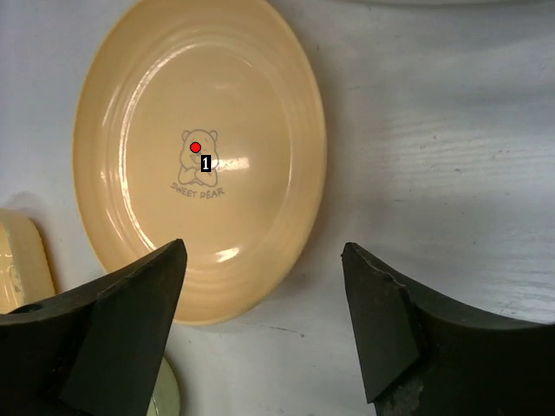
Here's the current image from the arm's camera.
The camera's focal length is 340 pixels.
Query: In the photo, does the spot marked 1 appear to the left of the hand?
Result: yes
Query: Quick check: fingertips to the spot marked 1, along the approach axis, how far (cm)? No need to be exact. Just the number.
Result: 9
